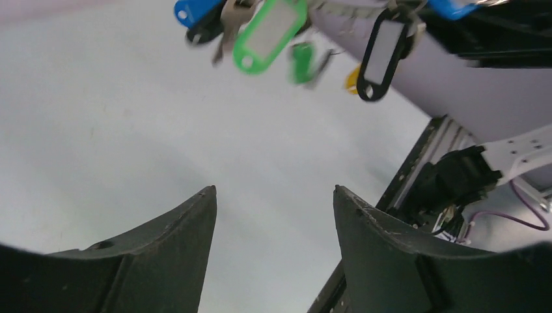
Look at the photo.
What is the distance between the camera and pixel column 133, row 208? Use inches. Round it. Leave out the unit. 16
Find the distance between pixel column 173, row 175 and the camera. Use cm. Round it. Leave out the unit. 44
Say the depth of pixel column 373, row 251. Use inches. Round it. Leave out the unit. 3
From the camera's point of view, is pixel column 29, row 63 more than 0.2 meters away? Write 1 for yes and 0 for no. 1
